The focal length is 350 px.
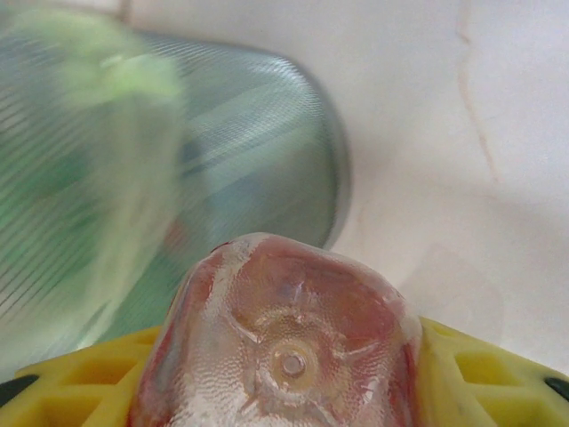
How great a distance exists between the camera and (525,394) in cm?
5.9

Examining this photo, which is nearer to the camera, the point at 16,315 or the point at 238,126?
the point at 16,315

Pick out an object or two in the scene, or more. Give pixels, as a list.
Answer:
- bottle (284, 356)

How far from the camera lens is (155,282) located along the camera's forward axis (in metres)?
0.158

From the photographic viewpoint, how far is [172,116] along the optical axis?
16.3 centimetres

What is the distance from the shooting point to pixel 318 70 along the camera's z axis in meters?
0.274

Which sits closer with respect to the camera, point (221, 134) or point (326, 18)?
point (221, 134)

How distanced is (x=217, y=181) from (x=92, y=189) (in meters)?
0.065

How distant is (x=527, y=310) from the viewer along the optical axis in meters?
0.205

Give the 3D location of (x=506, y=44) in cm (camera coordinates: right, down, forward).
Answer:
(11.8, -8.9, 18.2)

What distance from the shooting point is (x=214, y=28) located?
0.353 meters

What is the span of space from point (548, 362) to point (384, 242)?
12.1cm

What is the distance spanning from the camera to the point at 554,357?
0.661 ft

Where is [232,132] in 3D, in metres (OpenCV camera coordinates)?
(-0.029, -0.047, 0.203)

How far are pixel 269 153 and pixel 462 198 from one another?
0.409ft

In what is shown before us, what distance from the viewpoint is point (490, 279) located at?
217mm

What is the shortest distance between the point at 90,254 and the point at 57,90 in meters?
0.070

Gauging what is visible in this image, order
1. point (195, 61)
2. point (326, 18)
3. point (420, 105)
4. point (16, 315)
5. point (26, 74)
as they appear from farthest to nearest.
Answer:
point (326, 18) > point (420, 105) > point (195, 61) > point (26, 74) > point (16, 315)
